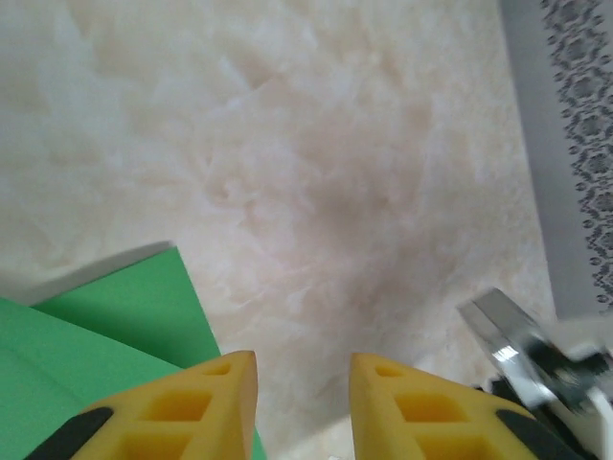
### Distance from the jaw tips to the green paper at (144, 306) along the approach axis?
[A] 4.1 inches
[B] 2.9 inches
B

### How much left-right adjustment before the fingers are lined up with the green paper at (144, 306)?
[A] 3.0 inches to the right
[B] 3.0 inches to the left
B

